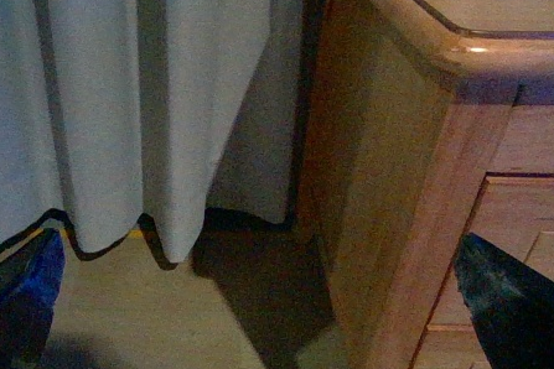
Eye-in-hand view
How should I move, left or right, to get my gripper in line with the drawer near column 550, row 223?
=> Looks like right.
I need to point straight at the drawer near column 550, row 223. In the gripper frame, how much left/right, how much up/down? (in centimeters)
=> Shift 22.0 centimeters to the right and 14.1 centimeters down.
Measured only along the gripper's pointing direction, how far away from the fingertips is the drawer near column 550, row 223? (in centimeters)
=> Close to 18.4 centimeters.
